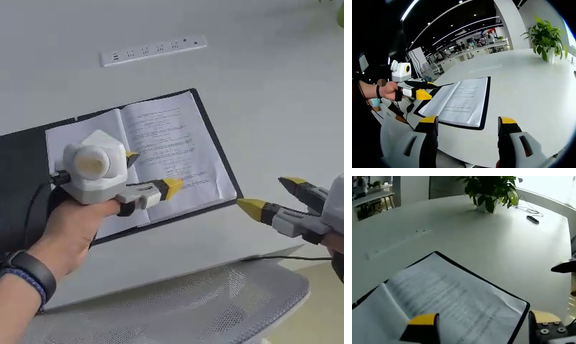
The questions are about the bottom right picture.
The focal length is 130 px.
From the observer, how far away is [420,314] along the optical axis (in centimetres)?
21.7

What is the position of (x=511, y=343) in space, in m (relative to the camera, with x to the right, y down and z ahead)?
(0.079, 0.154, 0.179)

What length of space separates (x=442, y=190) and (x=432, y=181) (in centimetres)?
51.9

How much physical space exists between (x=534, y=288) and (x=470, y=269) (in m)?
0.182

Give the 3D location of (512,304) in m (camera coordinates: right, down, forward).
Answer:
(0.099, 0.097, 0.241)

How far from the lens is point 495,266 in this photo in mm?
355

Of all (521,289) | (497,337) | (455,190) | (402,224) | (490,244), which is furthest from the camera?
(455,190)

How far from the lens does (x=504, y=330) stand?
0.197 metres

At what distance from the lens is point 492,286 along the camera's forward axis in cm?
28.4

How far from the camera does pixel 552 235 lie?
588mm

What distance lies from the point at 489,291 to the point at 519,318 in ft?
0.300

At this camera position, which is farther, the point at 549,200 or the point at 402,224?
the point at 549,200

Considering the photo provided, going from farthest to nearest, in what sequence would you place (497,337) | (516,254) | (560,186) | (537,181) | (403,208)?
(537,181) → (560,186) → (403,208) → (516,254) → (497,337)

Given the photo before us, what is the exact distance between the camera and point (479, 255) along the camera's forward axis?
398 millimetres

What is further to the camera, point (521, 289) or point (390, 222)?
point (390, 222)

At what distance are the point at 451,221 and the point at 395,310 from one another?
0.508 m

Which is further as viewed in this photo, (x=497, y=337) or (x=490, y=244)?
(x=490, y=244)

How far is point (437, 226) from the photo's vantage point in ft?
1.834

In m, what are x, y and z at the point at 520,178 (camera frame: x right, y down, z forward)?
(0.344, -0.530, 0.627)

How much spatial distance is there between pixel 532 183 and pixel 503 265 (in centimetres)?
221.3

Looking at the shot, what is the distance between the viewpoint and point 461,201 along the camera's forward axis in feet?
3.351

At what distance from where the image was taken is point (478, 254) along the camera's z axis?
40.0 cm

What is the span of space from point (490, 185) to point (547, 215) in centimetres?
75.8
